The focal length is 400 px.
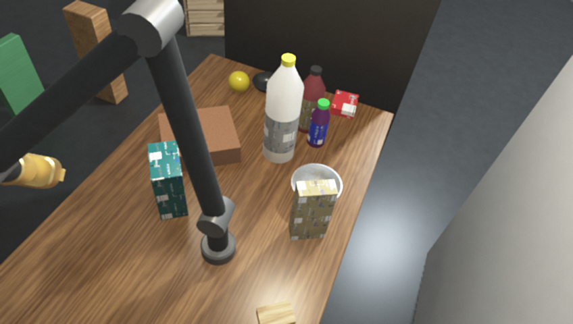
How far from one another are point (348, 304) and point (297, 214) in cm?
82.9

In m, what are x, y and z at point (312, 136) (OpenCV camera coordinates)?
(0.073, -0.071, 1.123)

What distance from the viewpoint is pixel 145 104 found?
216.2 centimetres

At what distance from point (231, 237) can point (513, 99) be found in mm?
2282

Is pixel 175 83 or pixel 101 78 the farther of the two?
pixel 175 83

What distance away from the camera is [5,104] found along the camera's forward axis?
1.816m

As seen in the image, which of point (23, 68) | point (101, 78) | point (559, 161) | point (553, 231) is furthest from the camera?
point (23, 68)

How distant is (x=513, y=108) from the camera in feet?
7.998

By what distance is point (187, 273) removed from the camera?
34.23 inches

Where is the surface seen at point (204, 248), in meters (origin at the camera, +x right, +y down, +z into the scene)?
(-0.179, 0.187, 0.875)

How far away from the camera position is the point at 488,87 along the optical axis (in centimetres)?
255.6

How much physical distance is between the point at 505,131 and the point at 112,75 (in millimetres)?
2308

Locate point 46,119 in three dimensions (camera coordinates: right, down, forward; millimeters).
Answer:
(-313, -56, 526)

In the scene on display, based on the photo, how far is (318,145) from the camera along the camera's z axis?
114.4 cm

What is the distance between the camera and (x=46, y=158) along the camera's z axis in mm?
709

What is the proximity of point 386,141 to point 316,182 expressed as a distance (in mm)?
1398

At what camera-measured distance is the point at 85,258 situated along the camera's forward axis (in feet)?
2.856

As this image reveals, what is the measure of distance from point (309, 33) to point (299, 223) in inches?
28.34

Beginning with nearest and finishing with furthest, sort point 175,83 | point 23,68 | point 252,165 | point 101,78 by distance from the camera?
point 101,78 < point 175,83 < point 252,165 < point 23,68

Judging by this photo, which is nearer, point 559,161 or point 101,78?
point 101,78

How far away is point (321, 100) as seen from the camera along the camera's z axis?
1.060m

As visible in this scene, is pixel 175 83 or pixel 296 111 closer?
pixel 175 83

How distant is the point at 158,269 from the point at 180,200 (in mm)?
155
